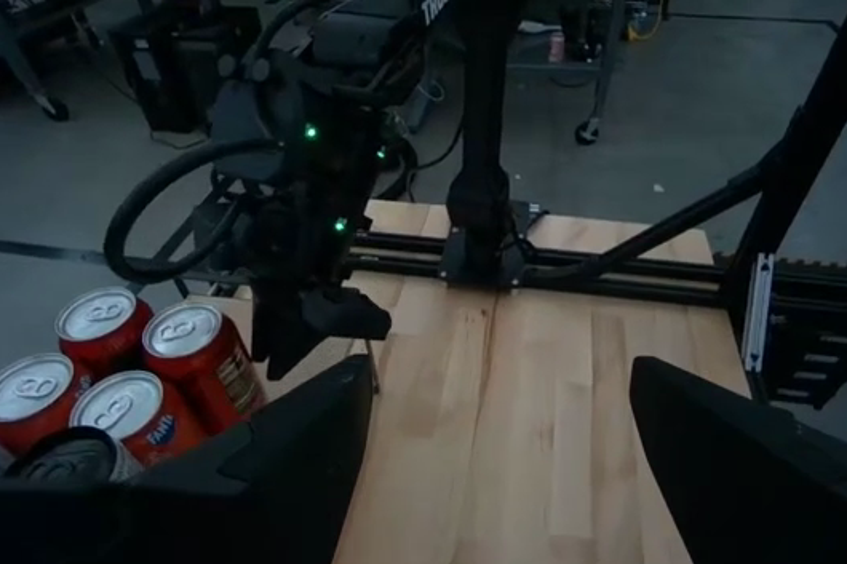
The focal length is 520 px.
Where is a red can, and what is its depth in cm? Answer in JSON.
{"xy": [194, 350], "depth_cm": 35.3}
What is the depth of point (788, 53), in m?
3.652
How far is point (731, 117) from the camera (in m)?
2.959
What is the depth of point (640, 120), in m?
2.934
